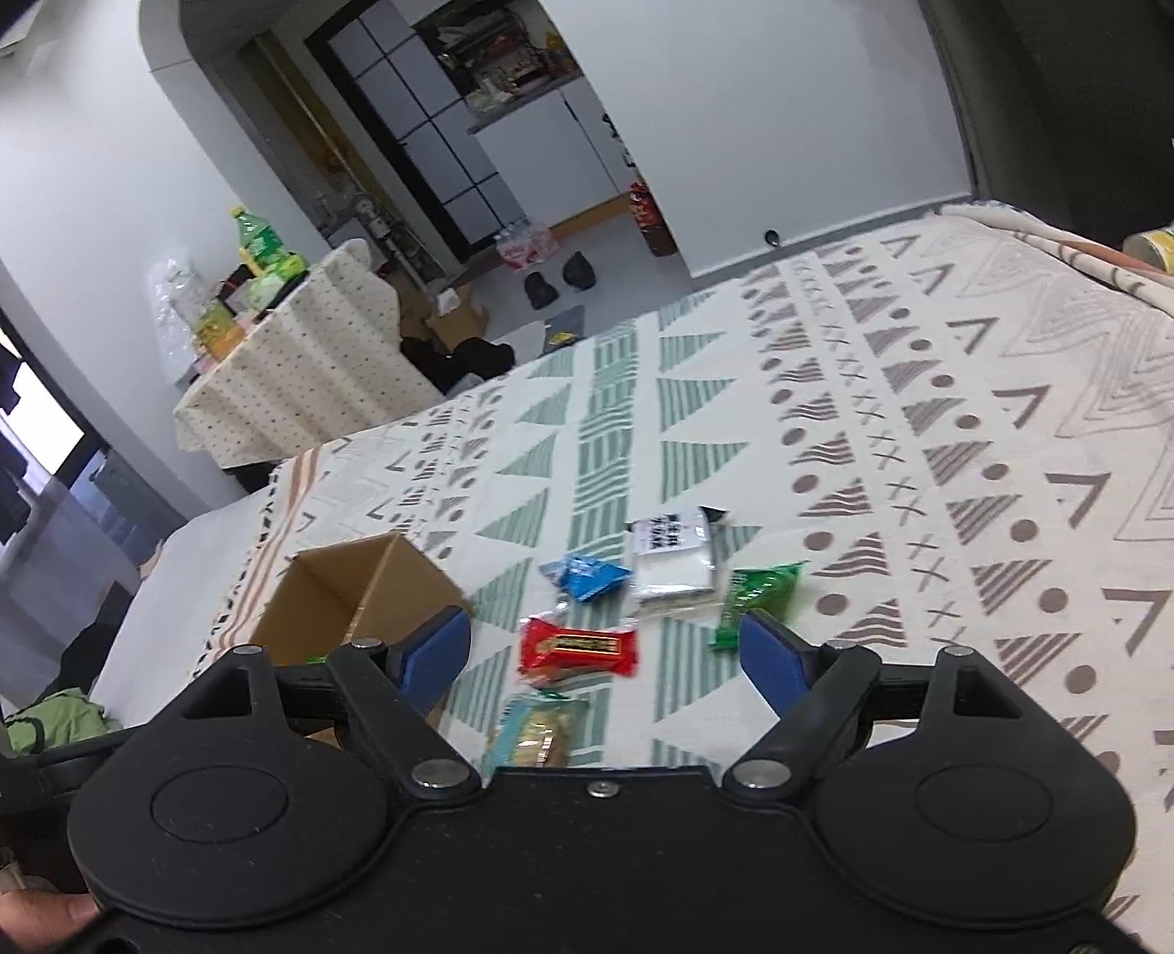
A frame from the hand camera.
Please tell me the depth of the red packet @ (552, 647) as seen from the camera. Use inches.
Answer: roughly 12.3 in
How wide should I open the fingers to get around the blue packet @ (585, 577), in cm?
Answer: roughly 3.0 cm
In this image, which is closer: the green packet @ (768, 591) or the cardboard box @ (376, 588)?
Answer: the green packet
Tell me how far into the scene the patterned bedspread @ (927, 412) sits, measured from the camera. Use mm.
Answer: roughly 323 mm
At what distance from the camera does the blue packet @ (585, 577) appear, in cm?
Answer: roughly 35.3 cm
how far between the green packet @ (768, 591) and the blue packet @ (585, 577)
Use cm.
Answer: roughly 12.6 cm
